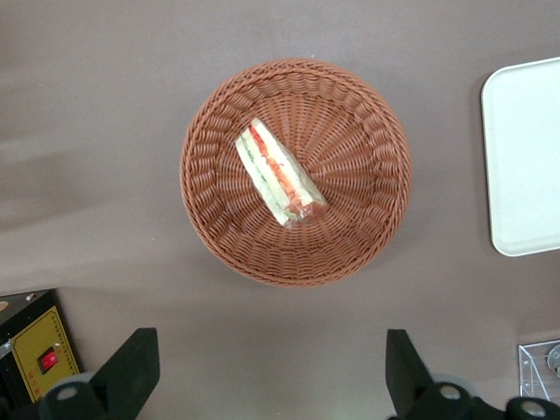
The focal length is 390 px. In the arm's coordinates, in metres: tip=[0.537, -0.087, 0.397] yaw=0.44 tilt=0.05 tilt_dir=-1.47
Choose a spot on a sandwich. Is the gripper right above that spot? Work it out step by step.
Sandwich: at (280, 174)
Going straight down, the gripper lands at: (295, 206)
Error right in the image ≈ -0.018 m
Error up in the image ≈ 0.033 m
Image right, in the arm's axes = (cos(yaw), sin(yaw)) = (cos(0.44), sin(0.44)) = (0.905, 0.426)
Image up, in the arm's axes = (-sin(yaw), cos(yaw)) = (-0.426, 0.905)
Move = error right × image right + error up × image up = -0.018 × (0.905, 0.426) + 0.033 × (-0.426, 0.905) = (-0.030, 0.022) m
Target = tip + move = (0.537, -0.087) + (-0.030, 0.022) = (0.507, -0.065) m
Length of the move = √((-0.030)² + 0.022²) = 0.037 m
Lined up (within 0.02 m)? 0.037 ≥ 0.02, so no
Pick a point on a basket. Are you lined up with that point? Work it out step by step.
Basket: at (371, 235)
Going straight down, the gripper lands at: (295, 206)
Error right in the image ≈ 0.099 m
Error up in the image ≈ -0.060 m
Image right, in the arm's axes = (cos(yaw), sin(yaw)) = (cos(0.44), sin(0.44)) = (0.905, 0.426)
Image up, in the arm's axes = (-sin(yaw), cos(yaw)) = (-0.426, 0.905)
Move = error right × image right + error up × image up = 0.099 × (0.905, 0.426) + (-0.060) × (-0.426, 0.905) = (0.115, -0.012) m
Target = tip + move = (0.537, -0.087) + (0.115, -0.012) = (0.652, -0.099) m
Length of the move = √(0.115² + (-0.012)²) = 0.116 m
Lined up (within 0.02 m)? 0.116 ≥ 0.02, so no
